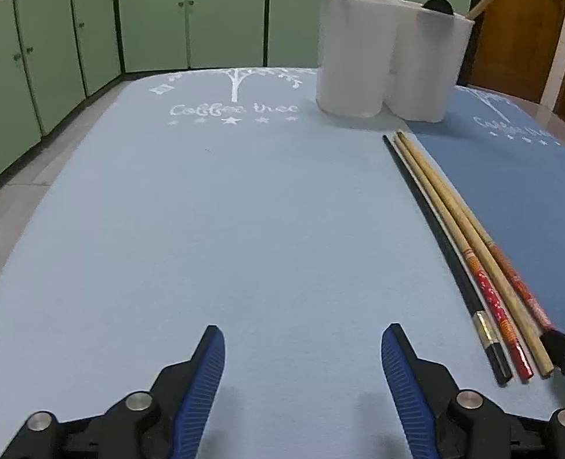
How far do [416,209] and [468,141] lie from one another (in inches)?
5.99

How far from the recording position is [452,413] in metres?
0.069

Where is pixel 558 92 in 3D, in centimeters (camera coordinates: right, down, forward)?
(213.0, -109.7, 199.7)

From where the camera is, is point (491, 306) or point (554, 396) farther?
point (491, 306)

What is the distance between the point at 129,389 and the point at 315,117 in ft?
0.934

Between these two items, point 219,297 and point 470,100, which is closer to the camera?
point 219,297

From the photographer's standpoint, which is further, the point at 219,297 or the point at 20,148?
the point at 20,148

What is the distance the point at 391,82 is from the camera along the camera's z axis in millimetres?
333

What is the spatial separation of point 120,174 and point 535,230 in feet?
1.058

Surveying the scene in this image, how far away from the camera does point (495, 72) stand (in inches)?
85.07

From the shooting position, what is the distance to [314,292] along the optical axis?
0.178 meters

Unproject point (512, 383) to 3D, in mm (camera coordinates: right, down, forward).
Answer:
(110, 74, 134)

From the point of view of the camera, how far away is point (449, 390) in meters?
0.077

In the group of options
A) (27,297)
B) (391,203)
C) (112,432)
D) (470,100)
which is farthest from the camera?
(470,100)

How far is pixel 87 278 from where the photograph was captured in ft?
0.586

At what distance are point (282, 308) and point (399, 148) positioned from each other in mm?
191

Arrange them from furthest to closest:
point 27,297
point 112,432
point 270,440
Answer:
point 27,297 → point 270,440 → point 112,432

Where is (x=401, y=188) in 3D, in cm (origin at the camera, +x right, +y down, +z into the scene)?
(8.6, -3.0, 24.9)

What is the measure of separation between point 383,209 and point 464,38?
8.42 inches

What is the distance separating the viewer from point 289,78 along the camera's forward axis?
0.417 m

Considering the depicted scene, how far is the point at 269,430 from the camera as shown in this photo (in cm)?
12.4

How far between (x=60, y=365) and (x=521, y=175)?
0.381m

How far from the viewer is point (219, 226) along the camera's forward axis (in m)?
0.213
